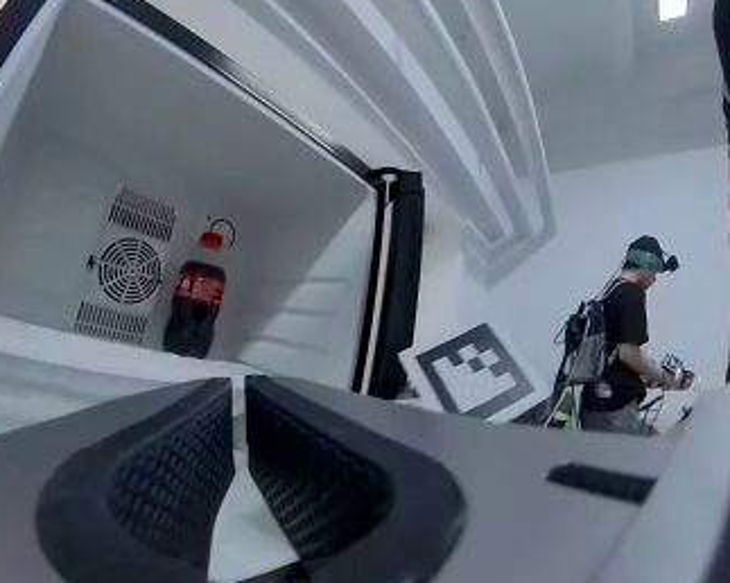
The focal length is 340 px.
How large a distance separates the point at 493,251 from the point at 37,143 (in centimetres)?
299.1

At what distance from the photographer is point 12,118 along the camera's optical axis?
0.119m

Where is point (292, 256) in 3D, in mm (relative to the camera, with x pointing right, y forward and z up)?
(-91, 438, 43)

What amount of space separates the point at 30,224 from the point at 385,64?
4.208 ft

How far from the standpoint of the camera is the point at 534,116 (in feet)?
4.548

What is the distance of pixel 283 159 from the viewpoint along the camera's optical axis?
32.6cm

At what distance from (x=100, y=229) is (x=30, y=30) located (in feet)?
0.825

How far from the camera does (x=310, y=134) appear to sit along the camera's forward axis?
0.996 feet

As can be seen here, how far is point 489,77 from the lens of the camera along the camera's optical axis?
119.8 cm

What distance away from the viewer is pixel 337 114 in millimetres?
1106

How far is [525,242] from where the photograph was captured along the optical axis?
2782 mm

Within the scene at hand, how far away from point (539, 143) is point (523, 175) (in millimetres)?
341

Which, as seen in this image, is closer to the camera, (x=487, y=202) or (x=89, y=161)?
(x=89, y=161)

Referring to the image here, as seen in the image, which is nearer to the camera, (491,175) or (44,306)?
(44,306)

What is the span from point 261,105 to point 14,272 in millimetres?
302

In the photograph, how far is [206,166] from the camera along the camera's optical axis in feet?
1.100

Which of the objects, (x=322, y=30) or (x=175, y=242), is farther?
(x=322, y=30)

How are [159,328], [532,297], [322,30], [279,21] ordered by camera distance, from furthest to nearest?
1. [532,297]
2. [322,30]
3. [279,21]
4. [159,328]

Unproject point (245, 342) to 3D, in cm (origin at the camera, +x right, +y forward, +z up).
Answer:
(-15.4, 44.8, -7.3)

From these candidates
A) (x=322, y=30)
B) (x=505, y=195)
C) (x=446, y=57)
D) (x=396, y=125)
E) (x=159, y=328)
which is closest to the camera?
(x=159, y=328)

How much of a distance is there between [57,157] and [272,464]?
37.6 cm

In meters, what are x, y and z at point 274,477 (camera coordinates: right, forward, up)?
(-0.023, 0.102, -0.058)

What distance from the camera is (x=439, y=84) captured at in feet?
3.983
